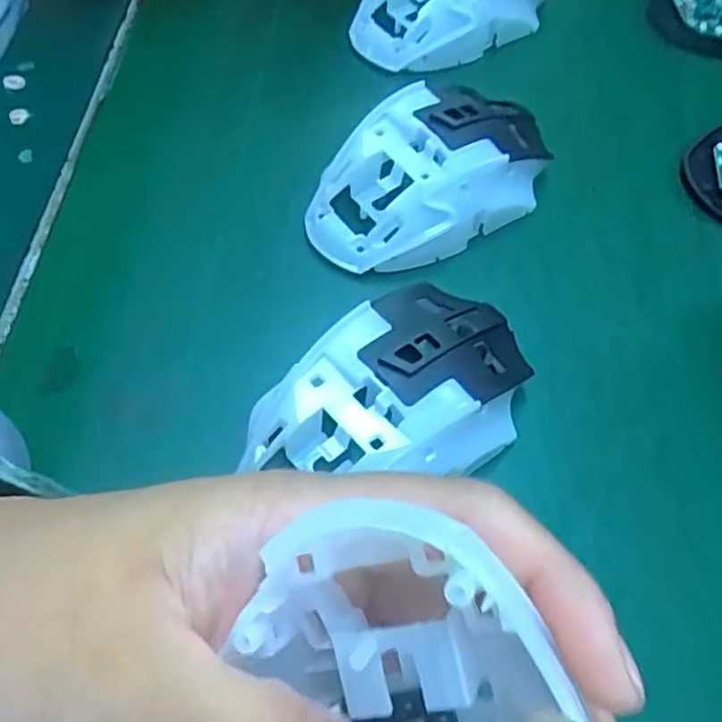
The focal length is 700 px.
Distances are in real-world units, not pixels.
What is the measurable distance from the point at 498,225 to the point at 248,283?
0.355ft

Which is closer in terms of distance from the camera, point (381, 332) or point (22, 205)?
point (381, 332)

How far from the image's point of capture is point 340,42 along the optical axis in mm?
351

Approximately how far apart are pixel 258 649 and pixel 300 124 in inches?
10.25

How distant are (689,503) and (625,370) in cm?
5.4

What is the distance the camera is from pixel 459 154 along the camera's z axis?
0.279 metres

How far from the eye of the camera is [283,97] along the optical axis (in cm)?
34.1

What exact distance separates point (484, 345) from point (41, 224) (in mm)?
191

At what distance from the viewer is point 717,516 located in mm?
245

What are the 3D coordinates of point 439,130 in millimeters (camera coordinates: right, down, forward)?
(31, -93, 283)

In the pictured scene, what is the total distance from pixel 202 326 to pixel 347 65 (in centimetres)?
16.3

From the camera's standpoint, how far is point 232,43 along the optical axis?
36.1 centimetres

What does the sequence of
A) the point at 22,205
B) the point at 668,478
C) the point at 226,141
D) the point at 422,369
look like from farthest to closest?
the point at 226,141
the point at 22,205
the point at 668,478
the point at 422,369

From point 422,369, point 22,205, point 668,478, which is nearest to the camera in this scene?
point 422,369

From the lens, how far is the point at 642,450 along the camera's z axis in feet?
0.836

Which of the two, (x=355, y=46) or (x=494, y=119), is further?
(x=355, y=46)

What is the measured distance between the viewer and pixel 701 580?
0.768ft

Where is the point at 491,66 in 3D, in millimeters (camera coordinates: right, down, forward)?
(66, -150, 358)

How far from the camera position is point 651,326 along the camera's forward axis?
0.282 metres

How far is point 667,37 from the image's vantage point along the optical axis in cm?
36.9

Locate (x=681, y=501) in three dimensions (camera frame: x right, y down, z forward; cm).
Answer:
(11.3, 5.0, 24.7)

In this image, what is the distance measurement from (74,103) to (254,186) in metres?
0.095
